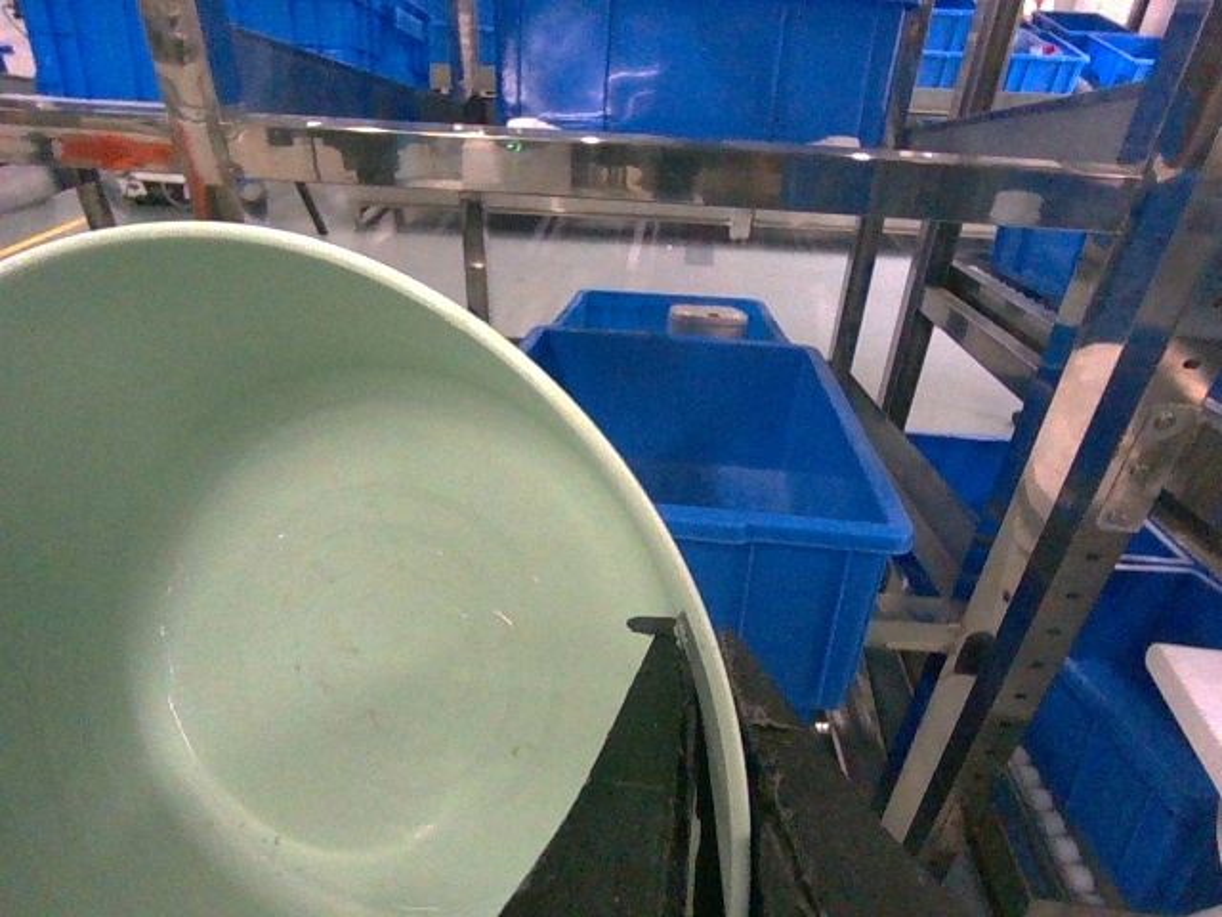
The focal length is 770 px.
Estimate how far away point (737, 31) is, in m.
0.80
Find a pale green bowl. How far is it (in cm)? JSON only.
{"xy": [329, 562], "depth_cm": 12.1}
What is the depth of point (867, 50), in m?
0.80
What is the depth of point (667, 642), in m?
0.08
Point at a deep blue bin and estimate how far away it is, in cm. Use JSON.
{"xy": [795, 71], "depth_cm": 81.4}
